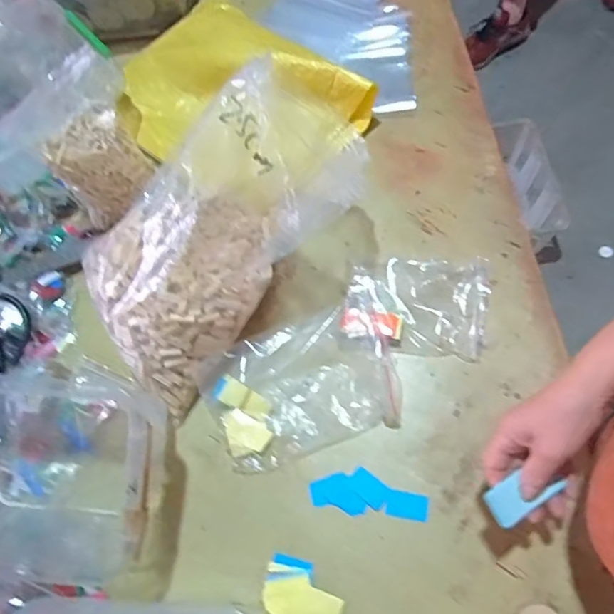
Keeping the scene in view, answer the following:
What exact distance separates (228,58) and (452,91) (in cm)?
33.2

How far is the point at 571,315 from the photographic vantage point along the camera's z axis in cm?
136.3

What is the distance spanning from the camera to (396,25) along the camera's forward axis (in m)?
0.786

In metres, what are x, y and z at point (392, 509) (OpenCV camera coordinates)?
(0.092, 0.219, 0.550)

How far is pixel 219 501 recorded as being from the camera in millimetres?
586

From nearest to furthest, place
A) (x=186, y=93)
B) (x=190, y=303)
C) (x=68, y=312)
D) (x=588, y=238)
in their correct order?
(x=190, y=303), (x=68, y=312), (x=186, y=93), (x=588, y=238)

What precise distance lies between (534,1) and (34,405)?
1855mm

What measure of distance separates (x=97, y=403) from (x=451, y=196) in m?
0.523

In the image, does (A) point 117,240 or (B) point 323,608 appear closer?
(B) point 323,608

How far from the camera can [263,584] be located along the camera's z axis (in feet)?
1.775

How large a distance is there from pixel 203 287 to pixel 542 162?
1.139 meters

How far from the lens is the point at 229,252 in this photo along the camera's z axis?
603 millimetres

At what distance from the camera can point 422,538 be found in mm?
537

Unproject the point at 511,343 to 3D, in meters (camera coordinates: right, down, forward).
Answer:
(0.240, 0.043, 0.596)

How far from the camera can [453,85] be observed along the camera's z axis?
744mm

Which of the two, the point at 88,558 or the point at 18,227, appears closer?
the point at 88,558

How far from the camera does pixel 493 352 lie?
0.594 m

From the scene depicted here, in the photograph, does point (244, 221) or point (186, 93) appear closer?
point (244, 221)

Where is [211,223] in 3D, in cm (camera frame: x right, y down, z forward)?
(-11.9, -10.4, 63.0)

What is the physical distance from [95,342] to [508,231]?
559mm

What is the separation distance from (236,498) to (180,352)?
0.179 m

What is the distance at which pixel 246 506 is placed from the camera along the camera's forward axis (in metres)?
0.576

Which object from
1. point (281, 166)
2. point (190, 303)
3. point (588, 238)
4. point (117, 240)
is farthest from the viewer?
point (588, 238)
